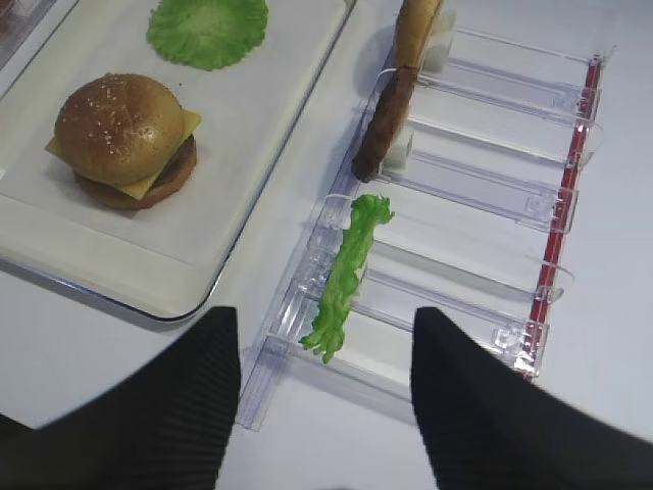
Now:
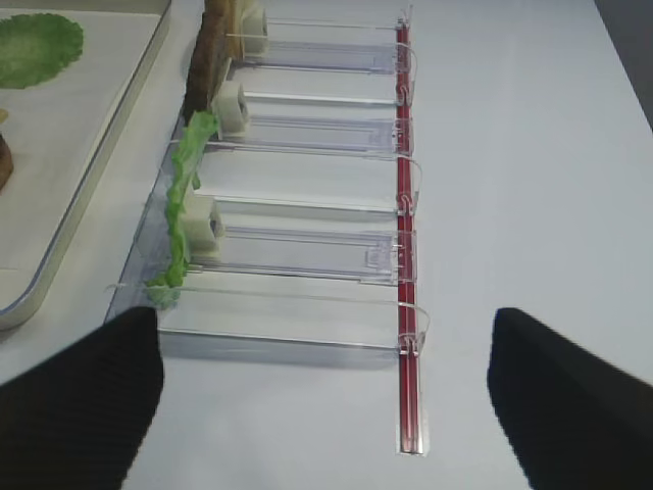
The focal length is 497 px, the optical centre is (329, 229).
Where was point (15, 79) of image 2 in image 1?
[204, 58]
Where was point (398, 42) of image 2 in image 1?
[586, 86]
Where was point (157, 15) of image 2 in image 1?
[343, 4]
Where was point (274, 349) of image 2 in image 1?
[393, 404]
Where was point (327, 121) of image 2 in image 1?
[487, 171]
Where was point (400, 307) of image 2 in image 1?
hidden
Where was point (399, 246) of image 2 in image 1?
[528, 335]
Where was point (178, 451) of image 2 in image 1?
[302, 470]
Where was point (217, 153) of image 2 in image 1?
[374, 185]
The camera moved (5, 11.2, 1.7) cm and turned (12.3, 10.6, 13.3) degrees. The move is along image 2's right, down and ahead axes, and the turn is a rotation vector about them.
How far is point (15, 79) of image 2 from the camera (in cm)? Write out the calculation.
In image 1: (204, 58)
Lens distortion: small
Corrected for the turn = (204, 58) rotated by (-12.3, -10.6, -13.3) degrees = (83, 207)
Disparity in y = 207 − 79 = 128 px
Pixels from centre = 207 − 229 = -22 px
Depth = (focal length × move down − pixels from centre × move ahead) / disparity = (497 × 11.2 − (-22) × 1.7) / 128 = (5566.4 − (-37.4)) / 128 = 5603.8 / 128 = 43.8 cm
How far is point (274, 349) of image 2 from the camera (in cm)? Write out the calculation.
In image 1: (393, 404)
Lens distortion: small
Corrected for the turn = (393, 404) rotated by (-12.3, -10.6, -13.3) degrees = (358, 520)
Disparity in y = 520 − 349 = 171 px
Pixels from centre = 520 − 229 = 291 px
Depth = (focal length × move down − pixels from centre × move ahead) / disparity = (497 × 11.2 − 291 × 1.7) / 171 = (5566.4 − 494.7) / 171 = 5071.7 / 171 = 29.7 cm
